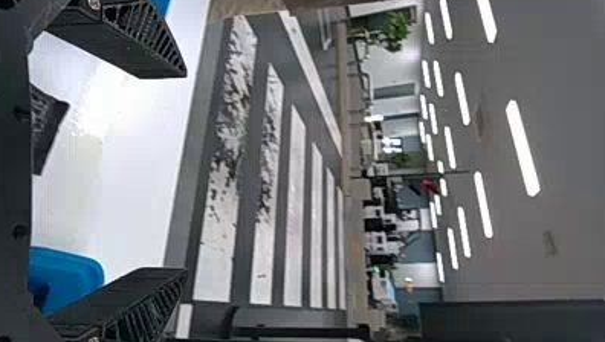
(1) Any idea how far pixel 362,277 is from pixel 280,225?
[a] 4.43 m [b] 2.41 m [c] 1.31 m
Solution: [a]
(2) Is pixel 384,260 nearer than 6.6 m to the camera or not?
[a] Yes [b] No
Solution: [b]
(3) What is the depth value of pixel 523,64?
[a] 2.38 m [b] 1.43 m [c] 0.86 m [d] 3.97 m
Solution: [d]
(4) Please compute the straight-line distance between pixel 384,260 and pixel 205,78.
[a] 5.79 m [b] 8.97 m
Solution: [b]
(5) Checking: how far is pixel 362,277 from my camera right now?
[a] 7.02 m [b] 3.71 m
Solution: [a]
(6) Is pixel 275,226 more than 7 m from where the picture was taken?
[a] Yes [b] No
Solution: [b]
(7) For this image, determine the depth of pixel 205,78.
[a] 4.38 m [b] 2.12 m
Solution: [b]
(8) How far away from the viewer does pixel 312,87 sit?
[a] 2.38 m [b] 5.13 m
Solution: [b]
